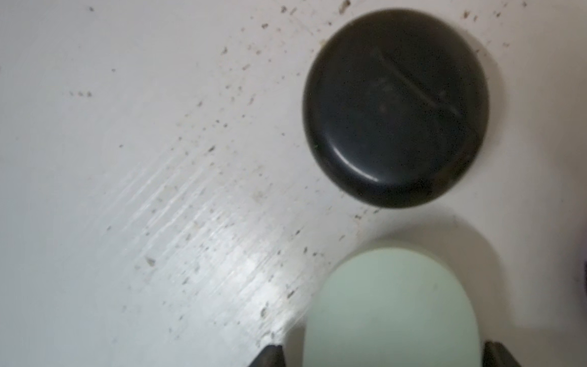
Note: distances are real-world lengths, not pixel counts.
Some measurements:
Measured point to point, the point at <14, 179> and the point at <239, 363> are 0.09 m apart.
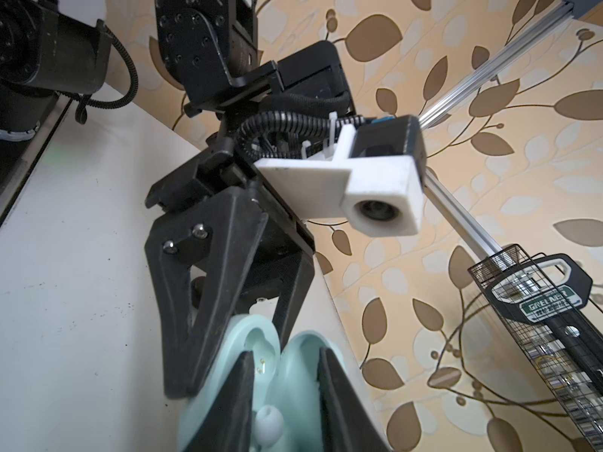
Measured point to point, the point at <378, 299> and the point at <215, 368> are 0.71 m apart.
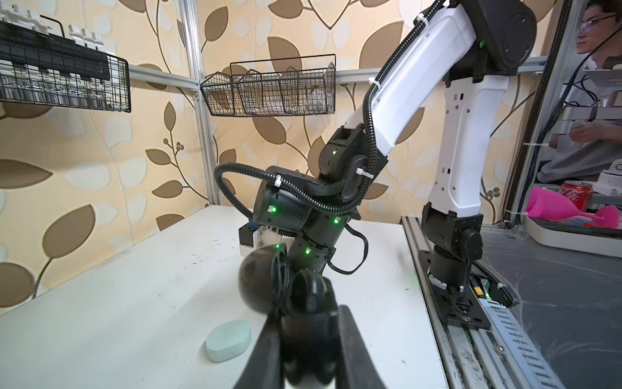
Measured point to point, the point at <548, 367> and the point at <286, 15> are 0.90 m apart.
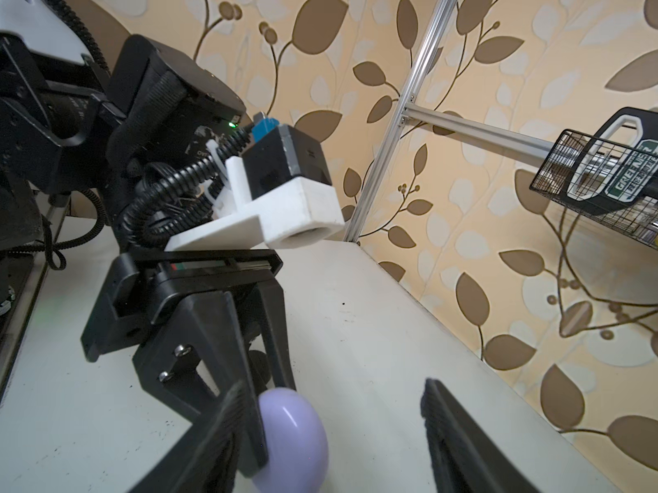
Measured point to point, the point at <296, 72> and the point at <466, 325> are 0.69 m apart.
